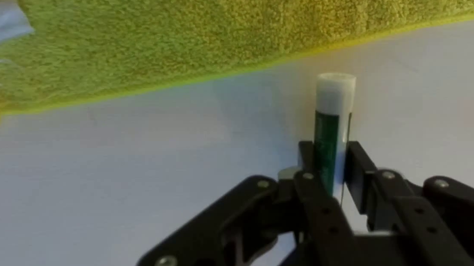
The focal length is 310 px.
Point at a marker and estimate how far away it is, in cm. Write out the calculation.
Location: (335, 90)
Edges: (314, 135), (348, 138)
Span in the image = √((348 - 314)² + (138 - 135)²) = 34 px
True span ≈ 1.6 cm
Distance from the camera = focal length · true span / span in the image = 310 · 1.6 / 34 = 14.6 cm
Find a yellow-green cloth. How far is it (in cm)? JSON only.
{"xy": [147, 26], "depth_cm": 15.8}
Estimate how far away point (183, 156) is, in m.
0.177
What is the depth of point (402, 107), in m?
0.183
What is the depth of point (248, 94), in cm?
17.4
